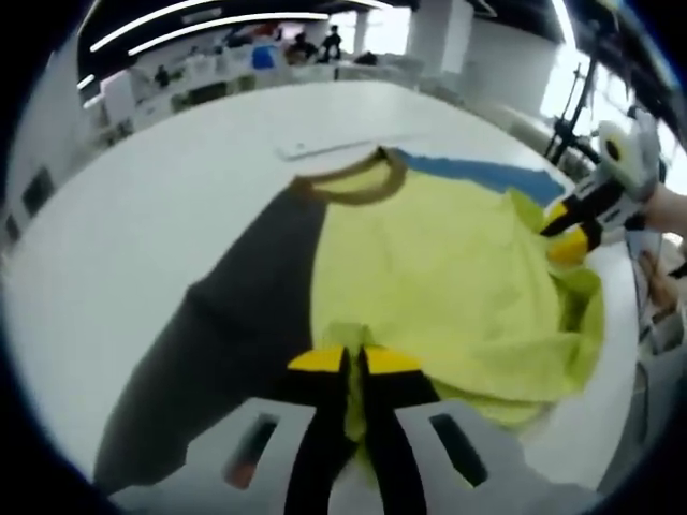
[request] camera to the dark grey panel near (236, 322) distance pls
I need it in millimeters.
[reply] 123 millimeters.
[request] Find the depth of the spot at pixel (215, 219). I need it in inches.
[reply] 7.2 inches.
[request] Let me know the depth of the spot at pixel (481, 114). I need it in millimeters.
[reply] 3612 millimeters.
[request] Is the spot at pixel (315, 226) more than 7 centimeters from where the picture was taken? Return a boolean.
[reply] True
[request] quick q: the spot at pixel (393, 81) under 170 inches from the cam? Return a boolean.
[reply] True
